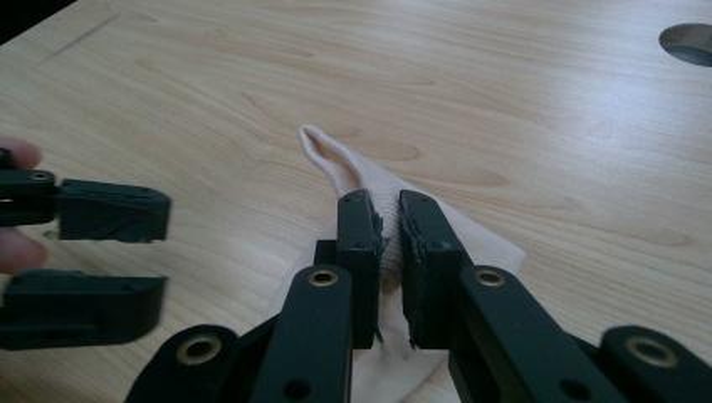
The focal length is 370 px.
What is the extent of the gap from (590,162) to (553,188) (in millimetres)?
29

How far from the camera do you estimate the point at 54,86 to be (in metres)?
0.30

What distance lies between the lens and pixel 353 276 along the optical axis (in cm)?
7.5

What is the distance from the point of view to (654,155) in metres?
0.20

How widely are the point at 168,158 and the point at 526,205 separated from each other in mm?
216

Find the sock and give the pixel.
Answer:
[373,187]

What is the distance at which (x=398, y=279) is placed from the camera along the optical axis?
9.2cm

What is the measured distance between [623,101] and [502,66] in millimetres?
75

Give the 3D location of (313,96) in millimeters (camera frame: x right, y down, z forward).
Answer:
(-29, -73, 254)

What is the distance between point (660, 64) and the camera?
23.3cm

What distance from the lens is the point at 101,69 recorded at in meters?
0.31

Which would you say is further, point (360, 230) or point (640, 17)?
point (640, 17)

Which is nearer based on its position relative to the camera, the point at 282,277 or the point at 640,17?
the point at 282,277

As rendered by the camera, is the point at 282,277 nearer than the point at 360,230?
No

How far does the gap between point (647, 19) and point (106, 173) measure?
38.9cm

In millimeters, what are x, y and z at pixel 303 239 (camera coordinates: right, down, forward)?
(-27, 20, 190)

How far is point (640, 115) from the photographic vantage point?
211mm

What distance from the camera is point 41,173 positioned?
0.14m
